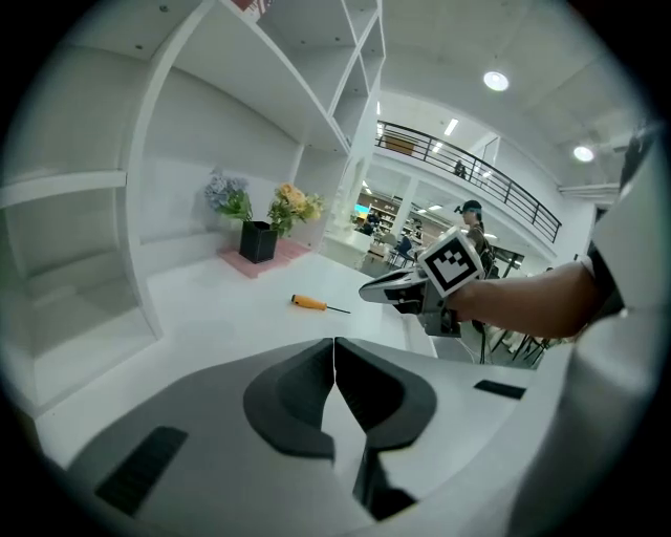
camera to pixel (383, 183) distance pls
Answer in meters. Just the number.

4.243

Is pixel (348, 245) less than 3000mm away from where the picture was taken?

Yes.

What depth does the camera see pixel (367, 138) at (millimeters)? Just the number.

1547

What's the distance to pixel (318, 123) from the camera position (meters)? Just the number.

0.406

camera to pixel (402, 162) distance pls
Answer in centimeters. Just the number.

341.6

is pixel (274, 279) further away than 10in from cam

Yes.

